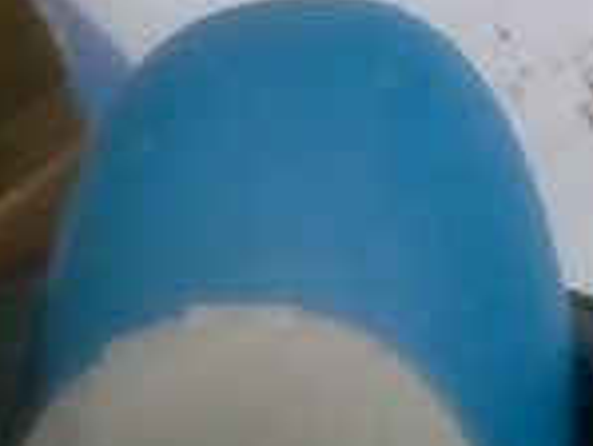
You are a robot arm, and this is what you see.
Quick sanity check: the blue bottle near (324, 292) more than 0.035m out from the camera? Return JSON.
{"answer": true}
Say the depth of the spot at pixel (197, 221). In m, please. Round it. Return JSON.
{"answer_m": 0.08}
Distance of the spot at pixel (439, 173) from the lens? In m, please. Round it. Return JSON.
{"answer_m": 0.09}
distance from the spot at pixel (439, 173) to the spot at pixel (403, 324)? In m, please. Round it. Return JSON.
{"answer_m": 0.02}
